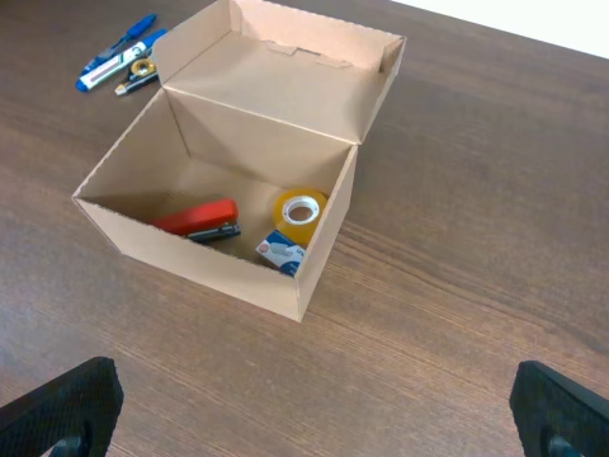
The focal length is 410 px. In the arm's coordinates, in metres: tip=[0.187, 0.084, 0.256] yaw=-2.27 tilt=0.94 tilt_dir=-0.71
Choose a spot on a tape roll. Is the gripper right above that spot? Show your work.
Tape roll: at (300, 205)
Going straight down, the gripper lands at: (312, 435)
Gap right in the picture ≈ -0.015 m
Gap up in the picture ≈ 0.209 m
Picture right, in the arm's axes = (cos(yaw), sin(yaw)) = (cos(-2.27), sin(-2.27)) = (-0.644, -0.765)
Picture up, in the arm's axes = (-sin(yaw), cos(yaw)) = (0.765, -0.644)
Move = gap right · picture right + gap up · picture up = -0.015 · (-0.644, -0.765) + 0.209 · (0.765, -0.644) = (0.170, -0.123) m
Goal = tip + move = (0.187, 0.084) + (0.170, -0.123) = (0.357, -0.039) m
Length of the move = √(0.170² + (-0.123)²) = 0.210 m
Lined up (within 0.02 m)? 0.210 ≥ 0.02, so no
